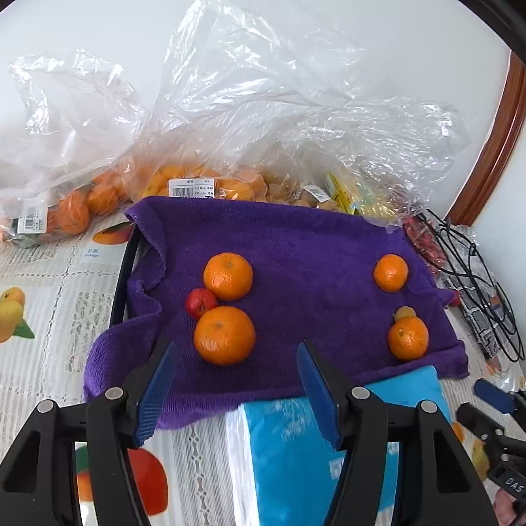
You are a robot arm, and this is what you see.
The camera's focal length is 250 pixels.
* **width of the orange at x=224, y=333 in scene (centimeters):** 4
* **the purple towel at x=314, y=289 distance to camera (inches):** 9
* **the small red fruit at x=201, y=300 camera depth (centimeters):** 19
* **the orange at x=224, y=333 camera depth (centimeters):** 16
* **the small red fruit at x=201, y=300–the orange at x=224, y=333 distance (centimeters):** 4
